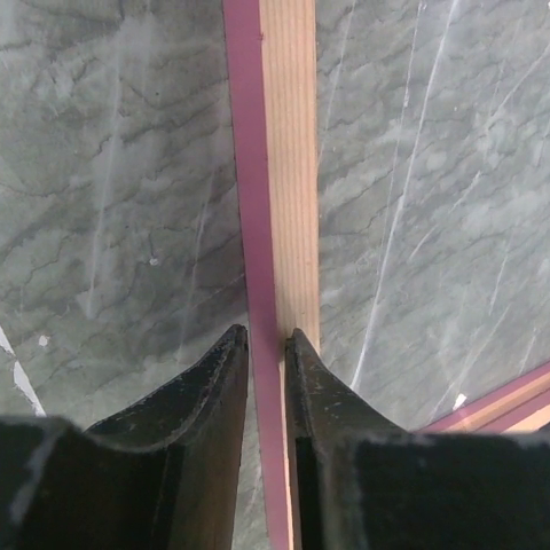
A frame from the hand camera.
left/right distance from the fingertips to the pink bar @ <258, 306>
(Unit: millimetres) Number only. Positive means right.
-3
